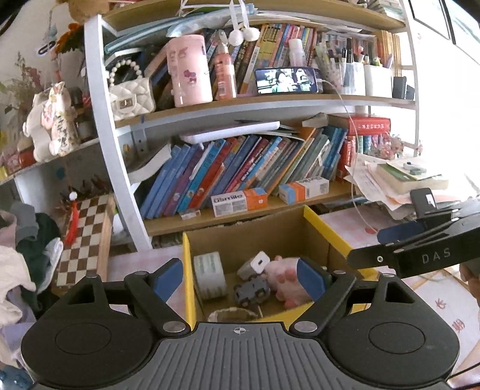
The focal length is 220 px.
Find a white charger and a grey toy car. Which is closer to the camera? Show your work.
White charger: at (253, 264), depth ≈ 37.8 cm
Grey toy car: at (250, 292), depth ≈ 33.4 cm
Comparison: 33.4 < 37.8
Answer: grey toy car
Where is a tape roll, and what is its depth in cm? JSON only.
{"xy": [209, 279], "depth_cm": 33.7}
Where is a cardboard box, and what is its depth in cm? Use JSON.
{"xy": [317, 218], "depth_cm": 37.2}
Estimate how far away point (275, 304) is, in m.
0.344
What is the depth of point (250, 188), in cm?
63.0
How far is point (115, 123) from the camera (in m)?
0.421
